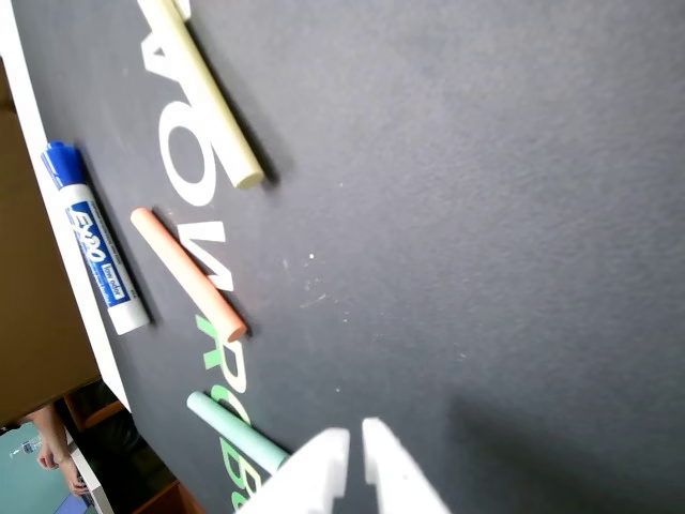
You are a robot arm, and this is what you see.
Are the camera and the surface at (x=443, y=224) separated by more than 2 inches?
Yep.
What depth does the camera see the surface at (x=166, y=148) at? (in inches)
6.0 inches.
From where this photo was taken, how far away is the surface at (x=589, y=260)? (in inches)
2.6 inches.
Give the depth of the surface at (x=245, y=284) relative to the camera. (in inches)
5.7 inches.
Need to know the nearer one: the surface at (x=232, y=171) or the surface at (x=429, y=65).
The surface at (x=429, y=65).
